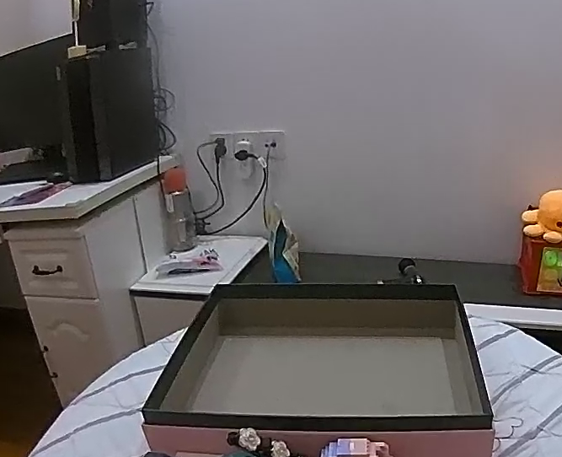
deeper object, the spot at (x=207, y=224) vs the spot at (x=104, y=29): spot at (x=207, y=224)
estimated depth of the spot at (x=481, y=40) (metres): 1.31
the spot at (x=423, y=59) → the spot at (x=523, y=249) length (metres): 0.61
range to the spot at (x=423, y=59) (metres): 1.38
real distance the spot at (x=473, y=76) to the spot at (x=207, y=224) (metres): 0.96
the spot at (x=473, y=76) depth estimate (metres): 1.35
